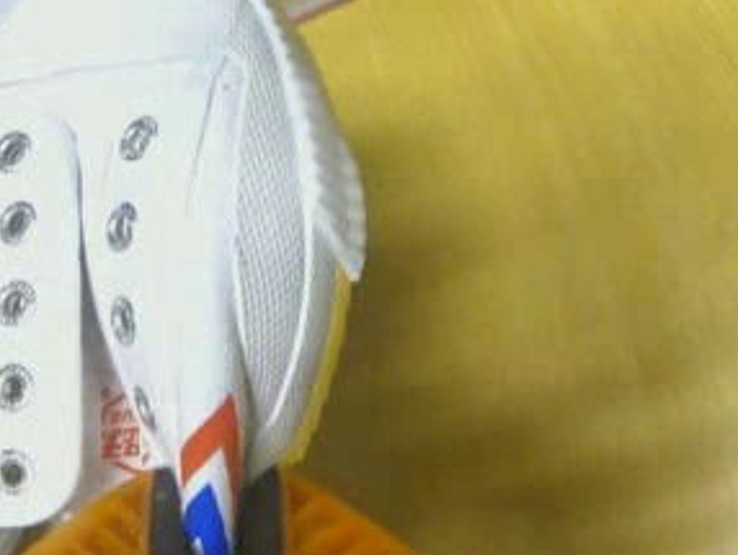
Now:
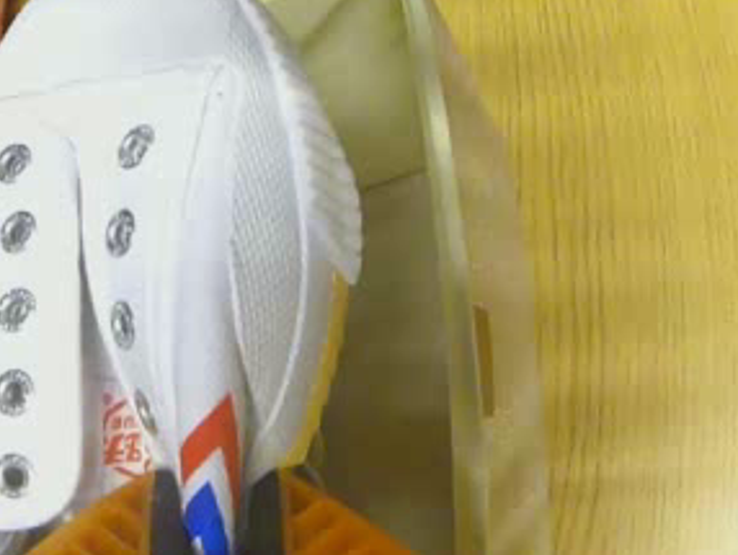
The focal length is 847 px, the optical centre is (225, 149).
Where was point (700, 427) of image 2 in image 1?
hidden
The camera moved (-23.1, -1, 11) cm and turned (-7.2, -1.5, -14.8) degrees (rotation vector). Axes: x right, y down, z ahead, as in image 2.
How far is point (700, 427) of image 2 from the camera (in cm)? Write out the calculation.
Match in image 1: hidden, so can't triangulate
Estimated depth ≈ 28.1 cm
